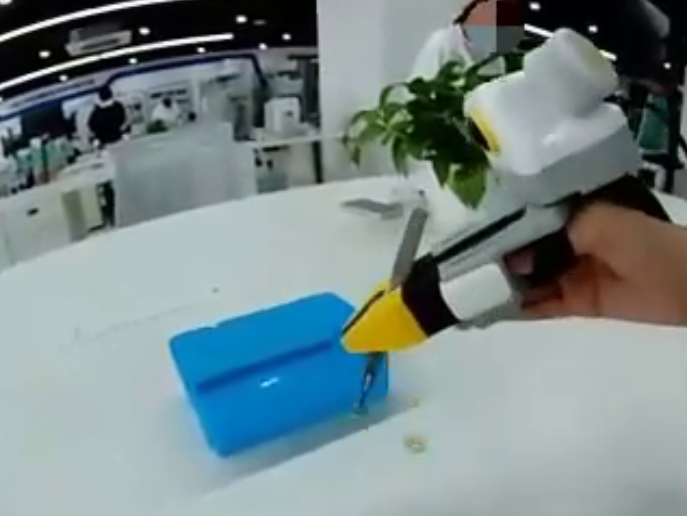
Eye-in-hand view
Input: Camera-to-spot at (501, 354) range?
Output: 0.433 m
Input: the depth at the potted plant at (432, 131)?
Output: 0.731 m
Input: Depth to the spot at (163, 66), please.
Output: 4.720 m
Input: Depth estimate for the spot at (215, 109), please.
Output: 3.309 m
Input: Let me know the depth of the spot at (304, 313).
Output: 0.448 m
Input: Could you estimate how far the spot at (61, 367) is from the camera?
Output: 0.456 m
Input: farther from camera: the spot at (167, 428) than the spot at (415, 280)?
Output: Yep
